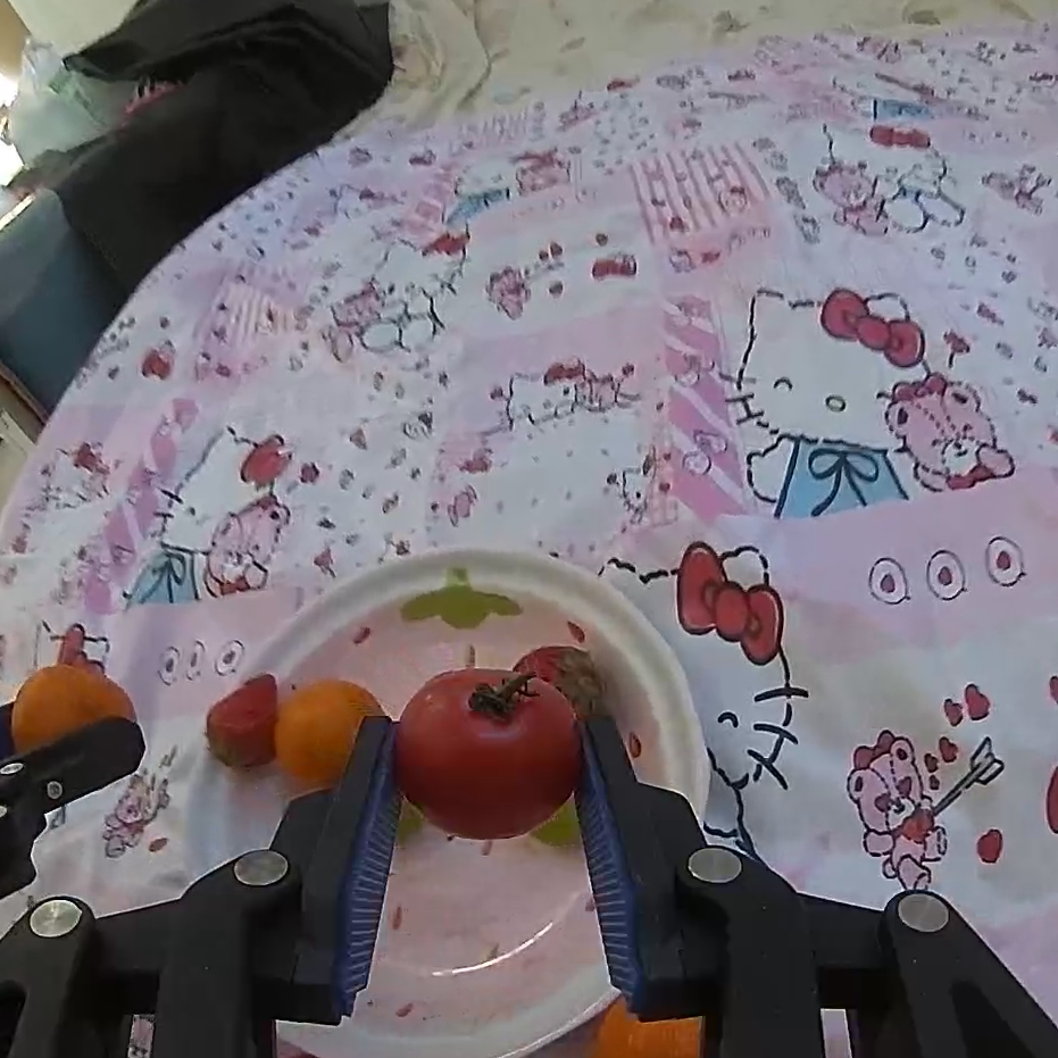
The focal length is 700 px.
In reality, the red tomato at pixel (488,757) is 29 millimetres wide.
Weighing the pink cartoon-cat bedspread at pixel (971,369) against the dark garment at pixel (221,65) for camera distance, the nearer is the pink cartoon-cat bedspread.
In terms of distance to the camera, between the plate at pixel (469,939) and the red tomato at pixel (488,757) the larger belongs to the plate.
